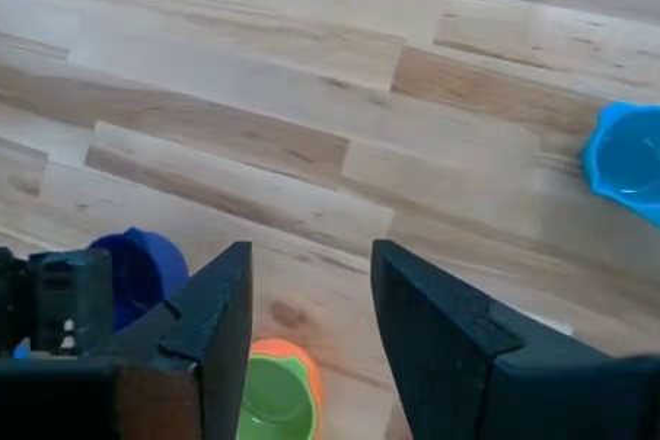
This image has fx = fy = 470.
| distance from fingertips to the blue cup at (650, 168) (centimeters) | 31.7 |
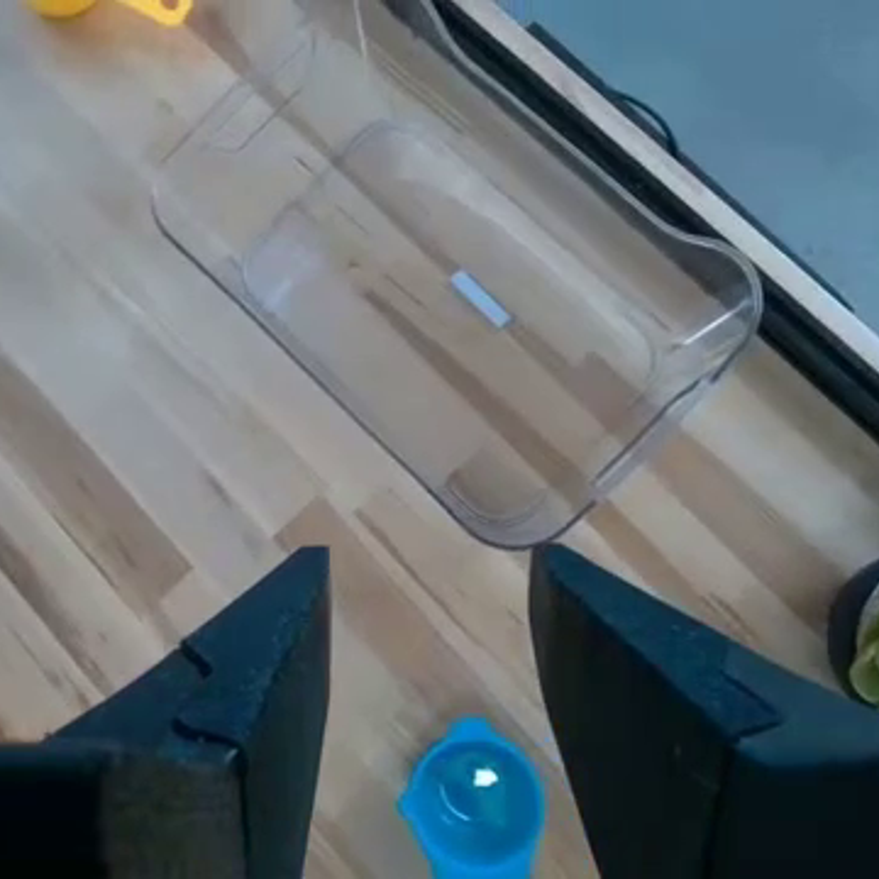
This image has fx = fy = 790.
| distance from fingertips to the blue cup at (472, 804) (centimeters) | 34.1 |
